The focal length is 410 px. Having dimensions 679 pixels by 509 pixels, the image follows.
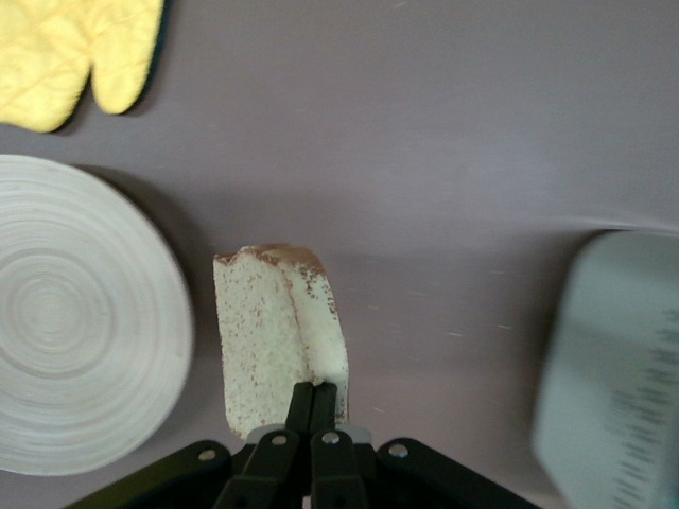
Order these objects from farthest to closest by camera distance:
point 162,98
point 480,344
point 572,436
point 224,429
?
1. point 224,429
2. point 480,344
3. point 162,98
4. point 572,436

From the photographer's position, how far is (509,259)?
387 mm

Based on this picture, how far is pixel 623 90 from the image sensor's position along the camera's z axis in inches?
14.21

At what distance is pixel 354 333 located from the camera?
0.403 metres

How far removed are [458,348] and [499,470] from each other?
5.58 inches

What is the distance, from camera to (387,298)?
0.396 m

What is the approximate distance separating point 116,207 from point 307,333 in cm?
27.7

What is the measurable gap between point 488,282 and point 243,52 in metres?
0.309

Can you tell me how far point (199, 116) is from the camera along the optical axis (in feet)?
1.225

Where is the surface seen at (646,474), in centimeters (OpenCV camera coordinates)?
(18.8, 13.5, 25.1)

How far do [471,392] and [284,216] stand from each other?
254 millimetres

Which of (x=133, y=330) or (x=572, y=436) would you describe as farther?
(x=133, y=330)

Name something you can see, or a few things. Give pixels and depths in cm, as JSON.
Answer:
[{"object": "bread", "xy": [271, 339], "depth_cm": 17.5}, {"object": "plate", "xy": [75, 318], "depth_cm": 40.2}, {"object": "toaster", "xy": [615, 371], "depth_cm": 29.3}]

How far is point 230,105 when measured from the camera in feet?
1.218

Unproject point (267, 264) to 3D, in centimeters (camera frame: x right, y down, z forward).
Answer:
(-3.1, 0.4, 17.4)

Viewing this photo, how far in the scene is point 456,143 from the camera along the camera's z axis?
37.2 cm

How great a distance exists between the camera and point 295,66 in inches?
14.34

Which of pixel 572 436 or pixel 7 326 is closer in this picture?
pixel 572 436
